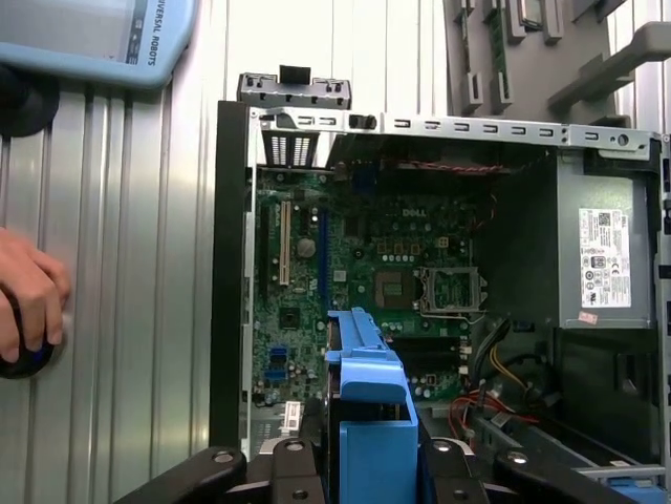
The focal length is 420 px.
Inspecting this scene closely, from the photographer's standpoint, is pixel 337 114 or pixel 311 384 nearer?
pixel 337 114

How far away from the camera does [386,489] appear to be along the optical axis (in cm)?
11.3

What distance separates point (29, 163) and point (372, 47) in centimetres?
39.0

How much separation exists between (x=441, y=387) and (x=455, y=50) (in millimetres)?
382

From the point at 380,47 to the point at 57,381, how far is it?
501mm

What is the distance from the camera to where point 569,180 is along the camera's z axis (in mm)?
324

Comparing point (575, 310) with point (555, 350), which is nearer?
point (575, 310)

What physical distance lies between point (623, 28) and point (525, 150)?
34.5cm

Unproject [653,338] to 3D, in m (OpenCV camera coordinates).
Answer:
(0.253, 0.064, 0.325)

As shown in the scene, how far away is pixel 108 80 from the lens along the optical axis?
41.1 cm

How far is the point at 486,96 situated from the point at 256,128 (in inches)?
12.19

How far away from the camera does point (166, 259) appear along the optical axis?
437 mm

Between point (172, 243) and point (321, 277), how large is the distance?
0.162 metres

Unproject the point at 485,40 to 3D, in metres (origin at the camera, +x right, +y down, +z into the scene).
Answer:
(0.175, -0.253, 0.479)

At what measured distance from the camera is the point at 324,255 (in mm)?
438

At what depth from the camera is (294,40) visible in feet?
1.518

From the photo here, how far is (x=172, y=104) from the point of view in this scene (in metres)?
0.444

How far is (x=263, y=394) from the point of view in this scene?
0.426 m

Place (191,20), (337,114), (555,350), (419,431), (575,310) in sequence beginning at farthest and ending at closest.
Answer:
1. (555,350)
2. (191,20)
3. (575,310)
4. (337,114)
5. (419,431)

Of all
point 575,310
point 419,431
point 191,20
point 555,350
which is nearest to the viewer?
point 419,431

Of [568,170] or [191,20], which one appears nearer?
[568,170]

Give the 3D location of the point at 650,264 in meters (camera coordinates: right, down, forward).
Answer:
(0.250, 0.005, 0.326)

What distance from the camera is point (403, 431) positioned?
0.379 feet
